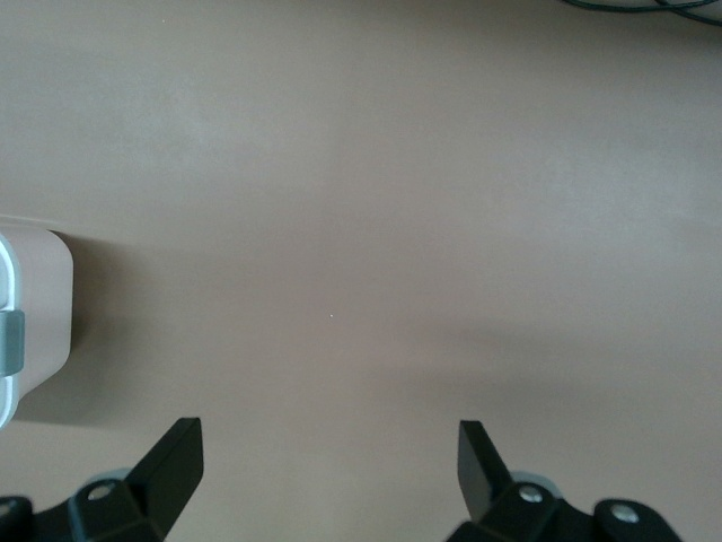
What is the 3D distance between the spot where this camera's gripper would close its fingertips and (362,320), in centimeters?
41.9

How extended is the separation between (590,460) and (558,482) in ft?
0.184

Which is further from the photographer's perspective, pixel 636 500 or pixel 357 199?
pixel 636 500

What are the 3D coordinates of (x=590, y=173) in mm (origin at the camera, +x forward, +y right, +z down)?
(567, 297, -130)

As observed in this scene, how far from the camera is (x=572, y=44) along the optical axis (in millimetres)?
543

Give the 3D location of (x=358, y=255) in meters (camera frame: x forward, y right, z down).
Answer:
(0.570, -0.007, -0.022)

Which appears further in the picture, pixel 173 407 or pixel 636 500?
pixel 636 500

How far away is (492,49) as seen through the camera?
54.0cm

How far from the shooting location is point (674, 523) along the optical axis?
64.5cm

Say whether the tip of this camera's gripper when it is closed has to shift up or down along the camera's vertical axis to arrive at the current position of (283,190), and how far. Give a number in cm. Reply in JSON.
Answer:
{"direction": "up", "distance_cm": 16.4}

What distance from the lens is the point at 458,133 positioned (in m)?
0.553

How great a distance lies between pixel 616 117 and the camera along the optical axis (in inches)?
21.99

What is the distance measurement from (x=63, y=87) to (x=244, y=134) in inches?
8.77

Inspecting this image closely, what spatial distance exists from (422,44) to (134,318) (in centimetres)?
50.7

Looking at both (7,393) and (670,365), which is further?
(670,365)

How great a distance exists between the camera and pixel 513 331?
0.593 m

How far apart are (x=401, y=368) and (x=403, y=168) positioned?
0.265 meters

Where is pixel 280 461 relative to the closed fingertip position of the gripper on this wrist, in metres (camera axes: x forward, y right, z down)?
(0.443, -0.106, 0.203)

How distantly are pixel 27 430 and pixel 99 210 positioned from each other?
1.045 ft

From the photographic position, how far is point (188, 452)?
0.138m

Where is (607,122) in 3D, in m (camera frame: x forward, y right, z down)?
(0.559, 0.315, -0.194)

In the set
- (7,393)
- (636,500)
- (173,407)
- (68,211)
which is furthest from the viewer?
(636,500)

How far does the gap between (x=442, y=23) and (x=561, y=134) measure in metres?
0.205

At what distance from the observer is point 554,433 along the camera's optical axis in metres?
0.617

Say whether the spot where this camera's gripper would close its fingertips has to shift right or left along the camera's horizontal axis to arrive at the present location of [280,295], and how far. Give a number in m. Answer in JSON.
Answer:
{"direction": "left", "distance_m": 0.099}

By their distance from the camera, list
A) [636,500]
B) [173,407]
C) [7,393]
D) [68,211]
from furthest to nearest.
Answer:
[636,500] → [173,407] → [68,211] → [7,393]

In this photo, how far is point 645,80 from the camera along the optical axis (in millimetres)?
553
